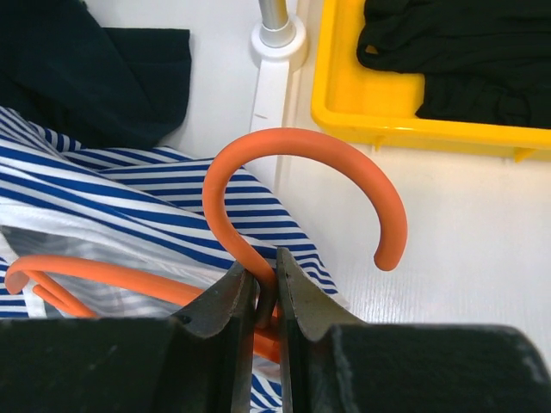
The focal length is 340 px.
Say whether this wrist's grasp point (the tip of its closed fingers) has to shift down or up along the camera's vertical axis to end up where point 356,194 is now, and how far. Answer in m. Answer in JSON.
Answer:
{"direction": "up", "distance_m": 0.034}

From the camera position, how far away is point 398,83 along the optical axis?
336mm

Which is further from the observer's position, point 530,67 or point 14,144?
point 530,67

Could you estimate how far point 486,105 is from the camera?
316 mm

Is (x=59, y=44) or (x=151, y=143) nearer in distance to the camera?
(x=151, y=143)

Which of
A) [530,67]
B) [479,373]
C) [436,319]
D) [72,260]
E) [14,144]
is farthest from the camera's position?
[530,67]

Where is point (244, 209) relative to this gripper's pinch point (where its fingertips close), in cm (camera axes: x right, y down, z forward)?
(-2.1, -2.0, 12.4)

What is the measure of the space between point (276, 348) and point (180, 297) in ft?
0.156

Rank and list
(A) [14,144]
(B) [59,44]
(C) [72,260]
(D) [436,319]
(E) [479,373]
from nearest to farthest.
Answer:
(E) [479,373] → (C) [72,260] → (A) [14,144] → (D) [436,319] → (B) [59,44]

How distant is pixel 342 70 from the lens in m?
0.344

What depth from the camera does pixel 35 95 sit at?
332 mm

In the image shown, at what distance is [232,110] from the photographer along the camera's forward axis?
34.4cm

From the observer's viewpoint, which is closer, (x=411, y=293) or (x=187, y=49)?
(x=411, y=293)

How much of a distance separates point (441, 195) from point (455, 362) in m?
0.309

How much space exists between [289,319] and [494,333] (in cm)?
4.9

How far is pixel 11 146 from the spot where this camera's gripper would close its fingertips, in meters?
0.158

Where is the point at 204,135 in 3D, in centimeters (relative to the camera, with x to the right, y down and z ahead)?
(-7.1, -7.4, 33.9)

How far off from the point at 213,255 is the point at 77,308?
0.094 meters

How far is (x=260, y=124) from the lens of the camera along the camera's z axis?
31.9 centimetres

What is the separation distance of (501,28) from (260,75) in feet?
0.765

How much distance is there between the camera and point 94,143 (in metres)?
0.325

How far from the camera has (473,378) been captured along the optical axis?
0.101ft

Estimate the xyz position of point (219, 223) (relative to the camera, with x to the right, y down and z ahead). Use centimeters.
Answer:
(-1.7, 0.4, 10.4)

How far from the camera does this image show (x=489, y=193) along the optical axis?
12.03 inches

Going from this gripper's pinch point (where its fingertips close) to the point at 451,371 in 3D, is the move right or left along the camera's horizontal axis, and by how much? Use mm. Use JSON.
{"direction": "right", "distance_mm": 20}

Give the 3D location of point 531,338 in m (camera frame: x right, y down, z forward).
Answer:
(0.211, 0.107, 0.275)

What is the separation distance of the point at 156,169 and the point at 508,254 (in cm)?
31.5
